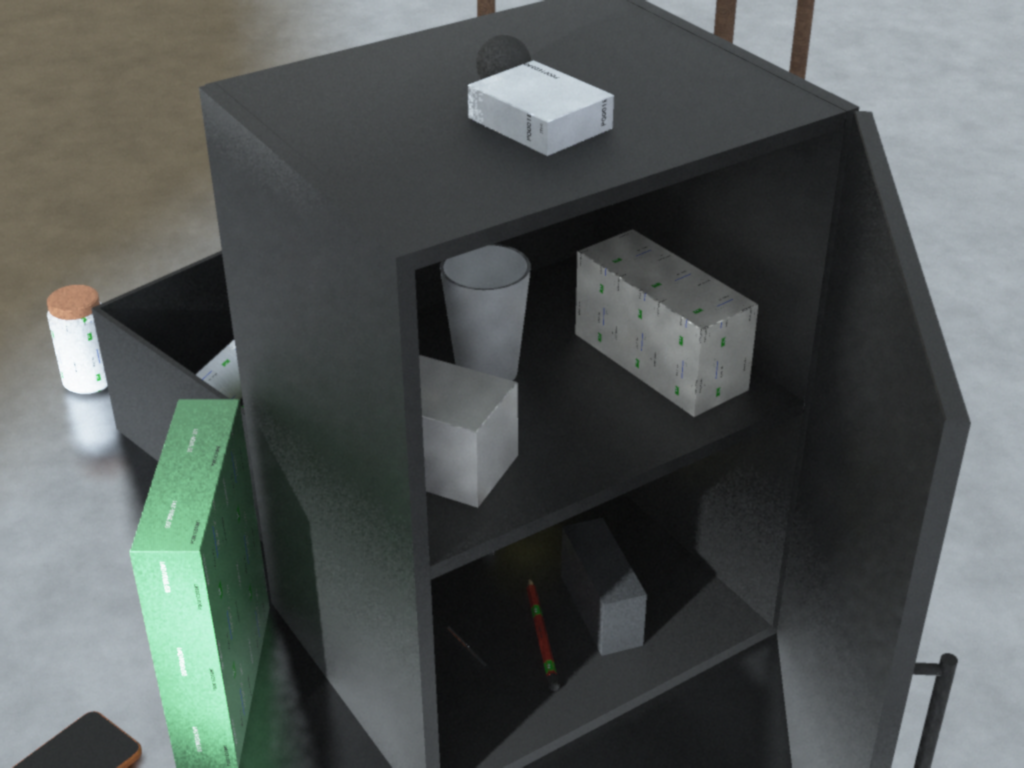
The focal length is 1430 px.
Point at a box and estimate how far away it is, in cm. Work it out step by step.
Location: (466, 429)
Endpoints: (468, 369), (468, 504)
Size in pixels = 504 − 369 = 135 px
Actual size ≈ 10.9 cm
Distance from the camera = focal length × actual size / size in pixels = 1430 × 10.9 / 135 = 115.5 cm
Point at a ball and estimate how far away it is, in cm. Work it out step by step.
Location: (501, 55)
Endpoints: (476, 62), (524, 44)
Size in pixels = √((524 − 476)² + (62 − 44)²) = 51 px
Actual size ≈ 3.9 cm
Distance from the camera = focal length × actual size / size in pixels = 1430 × 3.9 / 51 = 109.4 cm
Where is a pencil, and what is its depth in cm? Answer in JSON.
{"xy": [542, 637], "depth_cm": 138.3}
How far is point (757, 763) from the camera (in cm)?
128.6
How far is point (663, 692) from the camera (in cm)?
135.5
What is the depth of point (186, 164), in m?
2.24
